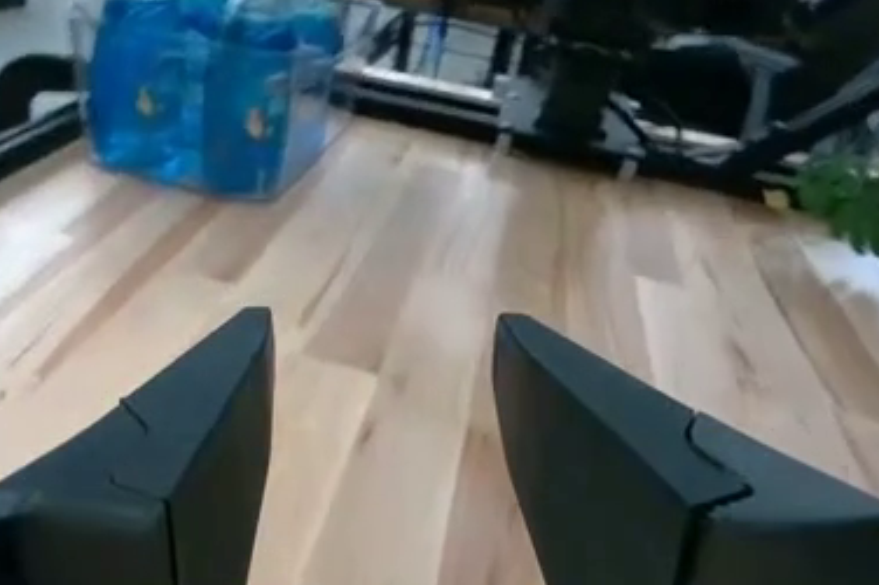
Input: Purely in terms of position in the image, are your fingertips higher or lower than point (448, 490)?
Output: higher
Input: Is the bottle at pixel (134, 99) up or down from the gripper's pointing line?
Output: down
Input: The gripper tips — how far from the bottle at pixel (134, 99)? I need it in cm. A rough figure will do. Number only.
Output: 43
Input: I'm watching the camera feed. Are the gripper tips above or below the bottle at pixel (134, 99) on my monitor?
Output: below
